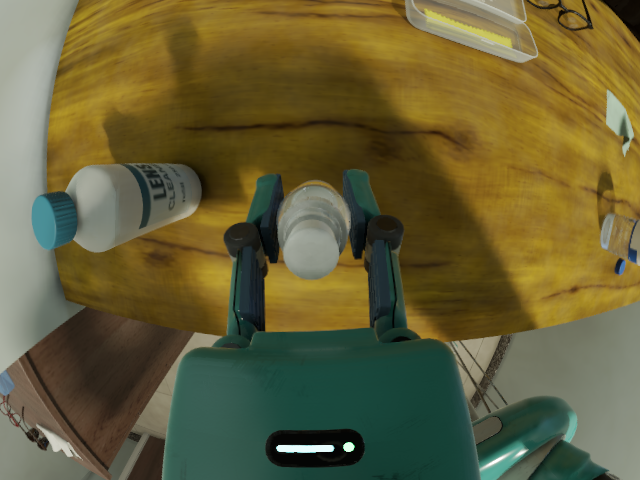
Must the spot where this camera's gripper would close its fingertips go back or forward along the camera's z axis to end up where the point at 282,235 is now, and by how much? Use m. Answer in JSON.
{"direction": "back", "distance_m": 0.041}

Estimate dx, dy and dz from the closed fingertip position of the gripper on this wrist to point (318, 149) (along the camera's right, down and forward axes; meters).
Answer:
(0.002, -0.060, 0.081)

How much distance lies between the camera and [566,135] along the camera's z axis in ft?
0.676

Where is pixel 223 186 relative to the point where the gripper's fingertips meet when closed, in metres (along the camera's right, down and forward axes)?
(-0.084, -0.030, 0.088)

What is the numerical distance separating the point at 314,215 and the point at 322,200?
1.6cm

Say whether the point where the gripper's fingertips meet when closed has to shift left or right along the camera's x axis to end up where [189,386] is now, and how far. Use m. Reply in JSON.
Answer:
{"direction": "left", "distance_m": 0.026}

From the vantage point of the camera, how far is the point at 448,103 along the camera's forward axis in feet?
0.670

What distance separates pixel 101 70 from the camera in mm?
182

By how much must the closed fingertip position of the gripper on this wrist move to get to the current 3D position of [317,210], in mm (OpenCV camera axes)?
(3, 8, -46)

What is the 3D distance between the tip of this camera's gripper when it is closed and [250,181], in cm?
11.0

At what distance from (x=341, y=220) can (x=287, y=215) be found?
0.019m

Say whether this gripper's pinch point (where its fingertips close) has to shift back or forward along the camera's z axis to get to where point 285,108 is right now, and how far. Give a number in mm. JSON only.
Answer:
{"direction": "forward", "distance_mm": 71}

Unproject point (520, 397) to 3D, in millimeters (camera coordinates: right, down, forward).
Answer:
(1035, 813, 887)

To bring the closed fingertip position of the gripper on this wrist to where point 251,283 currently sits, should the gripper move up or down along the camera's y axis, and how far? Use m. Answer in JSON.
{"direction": "down", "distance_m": 0.033}

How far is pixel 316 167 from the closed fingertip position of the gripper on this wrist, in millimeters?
96

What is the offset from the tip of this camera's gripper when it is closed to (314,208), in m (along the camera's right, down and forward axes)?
(0.002, 0.007, -0.045)

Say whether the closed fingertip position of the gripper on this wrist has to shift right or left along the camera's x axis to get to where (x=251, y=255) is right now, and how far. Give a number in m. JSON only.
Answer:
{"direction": "left", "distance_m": 0.022}

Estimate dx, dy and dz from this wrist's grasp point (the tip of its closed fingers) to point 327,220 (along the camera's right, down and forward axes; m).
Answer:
(0.006, 0.012, -0.051)

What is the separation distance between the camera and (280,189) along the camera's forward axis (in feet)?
0.440
